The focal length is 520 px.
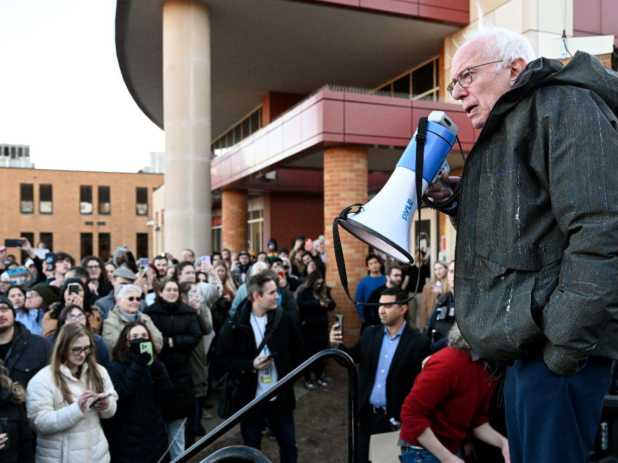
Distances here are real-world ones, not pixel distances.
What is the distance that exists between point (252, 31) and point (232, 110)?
28.0 ft

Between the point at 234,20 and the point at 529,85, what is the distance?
42.8 ft

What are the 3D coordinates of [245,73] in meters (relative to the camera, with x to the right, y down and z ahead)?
(-2.09, -5.23, 17.10)

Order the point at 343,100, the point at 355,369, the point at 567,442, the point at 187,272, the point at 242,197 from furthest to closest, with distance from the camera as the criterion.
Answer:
the point at 242,197
the point at 343,100
the point at 187,272
the point at 355,369
the point at 567,442

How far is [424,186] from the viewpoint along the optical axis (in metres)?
1.65

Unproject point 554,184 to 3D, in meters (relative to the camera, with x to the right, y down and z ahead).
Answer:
(0.63, -0.12, 1.32)

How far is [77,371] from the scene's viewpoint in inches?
158

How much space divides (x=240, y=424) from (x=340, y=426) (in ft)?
5.90

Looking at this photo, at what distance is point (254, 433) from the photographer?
15.2 ft

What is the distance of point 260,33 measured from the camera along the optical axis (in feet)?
45.4

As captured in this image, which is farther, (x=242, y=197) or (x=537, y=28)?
(x=242, y=197)

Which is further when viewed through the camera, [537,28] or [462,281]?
[537,28]

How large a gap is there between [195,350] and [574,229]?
5.19 meters

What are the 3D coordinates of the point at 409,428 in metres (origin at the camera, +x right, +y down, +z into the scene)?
(0.62, 1.21, 3.18)

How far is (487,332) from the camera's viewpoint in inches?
55.3

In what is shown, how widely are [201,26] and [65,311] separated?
9409 mm

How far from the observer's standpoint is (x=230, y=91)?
62.7 ft

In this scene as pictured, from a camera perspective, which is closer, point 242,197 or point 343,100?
point 343,100

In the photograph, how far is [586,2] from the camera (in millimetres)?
10941

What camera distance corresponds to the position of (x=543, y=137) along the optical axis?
137cm

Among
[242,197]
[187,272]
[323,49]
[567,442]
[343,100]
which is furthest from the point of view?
[242,197]

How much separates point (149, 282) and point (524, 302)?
765cm

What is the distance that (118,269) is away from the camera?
6.89 m
